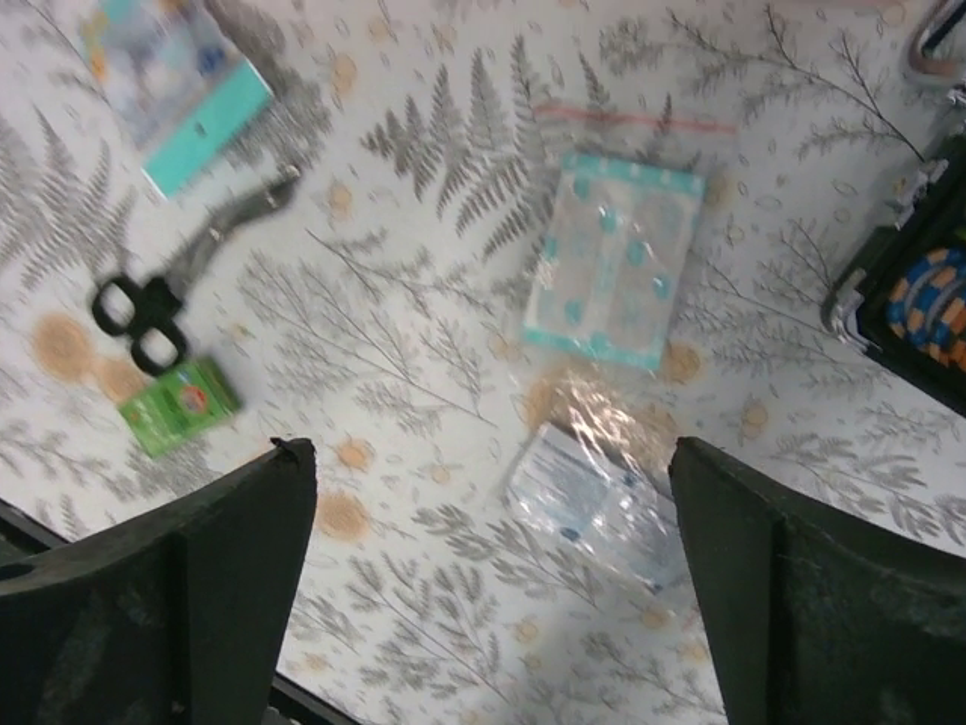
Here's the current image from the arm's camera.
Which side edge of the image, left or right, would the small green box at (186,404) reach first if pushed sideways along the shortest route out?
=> left
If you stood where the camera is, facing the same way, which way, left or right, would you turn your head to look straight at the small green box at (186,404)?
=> left
